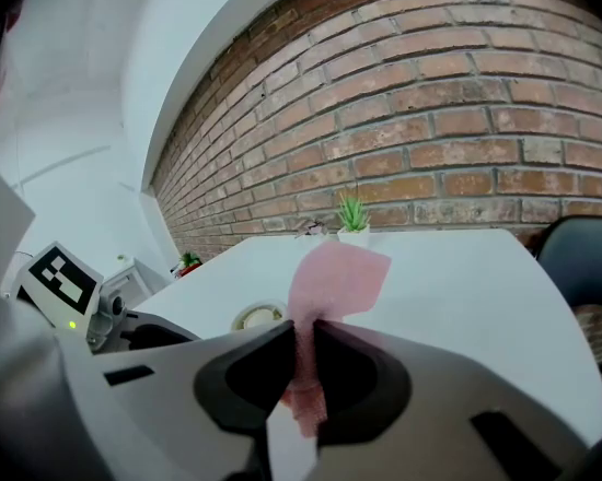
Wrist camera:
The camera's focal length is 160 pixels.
In this image, the depth of the surface at [384, 103] is roughly 249 millimetres.
In this image, the depth of the surface at [383, 168] is roughly 313 millimetres.
In this image, the depth of the surface at [275, 231] is roughly 589 millimetres.
In this image, the depth of the surface at [382, 125] is roughly 274 millimetres.
In this image, the depth of the surface at [307, 214] is roughly 479 millimetres.
In this image, the depth of the surface at [332, 137] is roughly 342 millimetres.
Going straight from the surface at [332, 137] to the surface at [307, 214] covers 222 millimetres.
